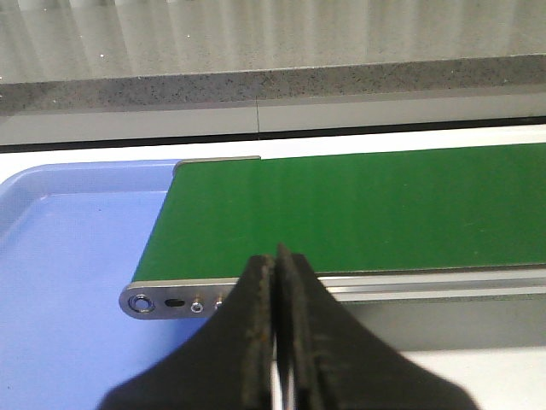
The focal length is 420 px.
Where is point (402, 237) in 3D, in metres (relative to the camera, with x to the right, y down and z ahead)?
(0.085, 0.032, 0.277)

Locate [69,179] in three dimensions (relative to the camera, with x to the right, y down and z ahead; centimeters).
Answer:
(-22.2, -0.9, 46.2)

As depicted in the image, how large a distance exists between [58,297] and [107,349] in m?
0.075

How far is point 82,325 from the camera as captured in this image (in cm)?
31.8

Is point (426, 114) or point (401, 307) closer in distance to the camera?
point (401, 307)

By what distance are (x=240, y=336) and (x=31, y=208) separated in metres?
0.451

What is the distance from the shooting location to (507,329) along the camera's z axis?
11.04 inches

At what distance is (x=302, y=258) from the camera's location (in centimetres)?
10.9

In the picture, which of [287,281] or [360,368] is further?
[287,281]

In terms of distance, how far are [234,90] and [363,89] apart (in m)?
0.163

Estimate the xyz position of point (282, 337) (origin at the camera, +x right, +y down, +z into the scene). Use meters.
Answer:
(0.002, 0.036, 0.101)

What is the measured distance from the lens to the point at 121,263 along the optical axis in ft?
1.216

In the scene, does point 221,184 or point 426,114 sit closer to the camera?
point 221,184

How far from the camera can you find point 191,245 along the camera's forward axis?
0.284 m

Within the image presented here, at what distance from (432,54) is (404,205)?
0.303 meters

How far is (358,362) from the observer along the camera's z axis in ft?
0.204

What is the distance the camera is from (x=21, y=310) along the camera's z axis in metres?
0.332

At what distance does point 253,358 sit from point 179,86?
497 millimetres

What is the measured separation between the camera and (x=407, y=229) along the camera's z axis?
0.283m

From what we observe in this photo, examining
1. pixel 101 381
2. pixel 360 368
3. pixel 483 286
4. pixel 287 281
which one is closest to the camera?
pixel 360 368

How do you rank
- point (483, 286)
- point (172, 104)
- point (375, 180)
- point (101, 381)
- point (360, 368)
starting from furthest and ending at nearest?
point (172, 104) → point (375, 180) → point (101, 381) → point (483, 286) → point (360, 368)

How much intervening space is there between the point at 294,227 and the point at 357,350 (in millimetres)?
227

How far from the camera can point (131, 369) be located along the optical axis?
0.937ft
